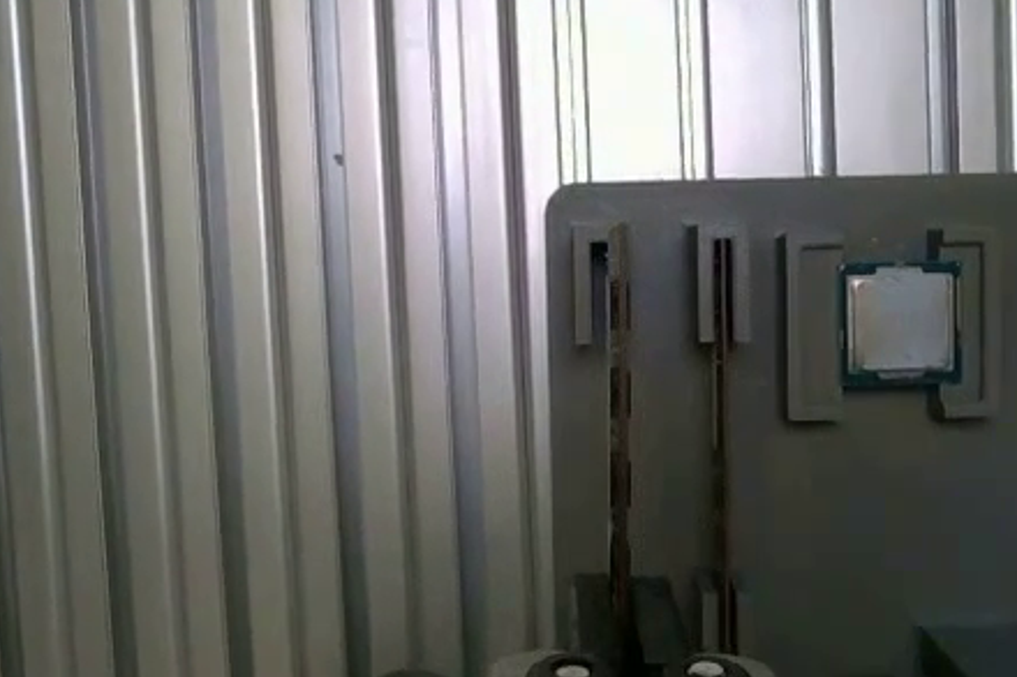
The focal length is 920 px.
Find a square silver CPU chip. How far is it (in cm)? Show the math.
Location: (900, 336)
Endpoints: (898, 265), (902, 385)
Span in the image = √((902 - 898)² + (385 - 265)²) = 120 px
True span ≈ 3.6 cm
Depth = focal length · true span / span in the image = 920 · 3.6 / 120 = 27.6 cm
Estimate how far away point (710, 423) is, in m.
0.287
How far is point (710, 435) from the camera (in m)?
0.288
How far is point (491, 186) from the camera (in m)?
0.293
